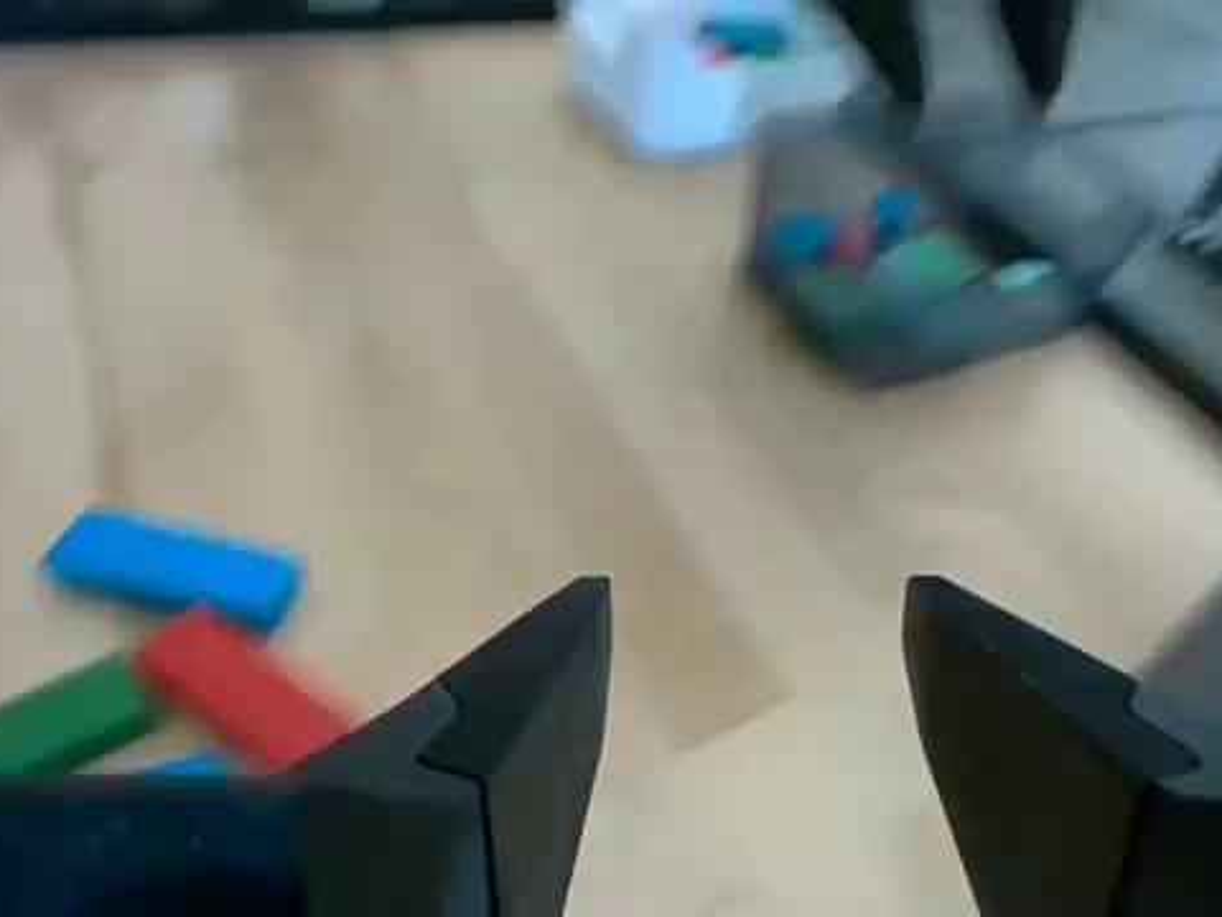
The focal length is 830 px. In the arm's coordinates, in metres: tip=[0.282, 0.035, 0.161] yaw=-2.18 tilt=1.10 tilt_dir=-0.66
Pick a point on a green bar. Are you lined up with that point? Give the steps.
Green bar: pixel (49, 729)
Where the gripper would land if lowered straight down: below the image
Error right in the image ≈ -0.180 m
Error up in the image ≈ 0.041 m
Image right, in the arm's axes = (cos(yaw), sin(yaw)) = (cos(-2.18), sin(-2.18)) = (-0.572, -0.820)
Image up, in the arm's axes = (-sin(yaw), cos(yaw)) = (0.820, -0.572)
Move = error right × image right + error up × image up = -0.180 × (-0.572, -0.820) + 0.041 × (0.820, -0.572) = (0.137, 0.124) m
Target = tip + move = (0.282, 0.035) + (0.137, 0.124) = (0.419, 0.159) m
Length of the move = √(0.137² + 0.124²) = 0.185 m
Lined up (within 0.02 m)? 0.185 ≥ 0.02, so no
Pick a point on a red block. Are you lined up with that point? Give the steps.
Red block: pixel (207, 671)
Where the gripper would land if lowered straight down: below the image
Error right in the image ≈ -0.144 m
Error up in the image ≈ 0.064 m
Image right, in the arm's axes = (cos(yaw), sin(yaw)) = (cos(-2.18), sin(-2.18)) = (-0.572, -0.820)
Image up, in the arm's axes = (-sin(yaw), cos(yaw)) = (0.820, -0.572)
Move = error right × image right + error up × image up = -0.144 × (-0.572, -0.820) + 0.064 × (0.820, -0.572) = (0.135, 0.081) m
Target = tip + move = (0.282, 0.035) + (0.135, 0.081) = (0.417, 0.116) m
Length of the move = √(0.135² + 0.081²) = 0.157 m
Lined up (within 0.02 m)? 0.157 ≥ 0.02, so no
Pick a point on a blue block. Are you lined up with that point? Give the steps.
Blue block: pixel (133, 559)
Where the gripper would land if lowered straight down: below the image
Error right in the image ≈ -0.182 m
Error up in the image ≈ 0.101 m
Image right, in the arm's axes = (cos(yaw), sin(yaw)) = (cos(-2.18), sin(-2.18)) = (-0.572, -0.820)
Image up, in the arm's axes = (-sin(yaw), cos(yaw)) = (0.820, -0.572)
Move = error right × image right + error up × image up = -0.182 × (-0.572, -0.820) + 0.101 × (0.820, -0.572) = (0.187, 0.091) m
Target = tip + move = (0.282, 0.035) + (0.187, 0.091) = (0.469, 0.126) m
Length of the move = √(0.187² + 0.091²) = 0.208 m
Lined up (within 0.02 m)? 0.208 ≥ 0.02, so no
